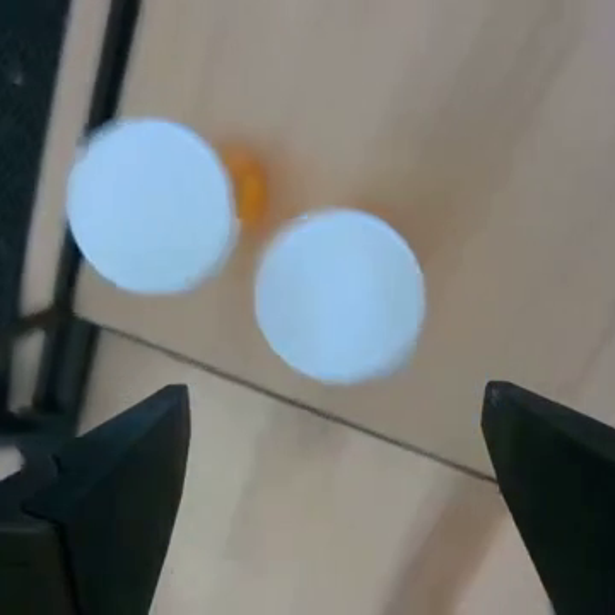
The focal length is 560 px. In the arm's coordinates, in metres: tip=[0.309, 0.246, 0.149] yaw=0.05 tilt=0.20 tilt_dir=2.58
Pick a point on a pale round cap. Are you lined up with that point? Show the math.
Pale round cap: pixel (339, 289)
Where the gripper would land: (348, 351)
Error right in the picture ≈ -0.003 m
Error up in the picture ≈ 0.016 m
Picture right, in the arm's axes = (cos(yaw), sin(yaw)) = (cos(0.05), sin(0.05)) = (0.999, 0.050)
Picture up, in the arm's axes = (-sin(yaw), cos(yaw)) = (-0.050, 0.999)
Move = error right × picture right + error up × picture up = -0.003 × (0.999, 0.050) + 0.016 × (-0.050, 0.999) = (-0.004, 0.016) m
New position = tip + move = (0.309, 0.246) + (-0.004, 0.016) = (0.305, 0.262) m
Distance to move = √((-0.004)² + 0.016²) = 0.016 m
Lined up (within 0.02 m)? 0.016 < 0.02, so yes
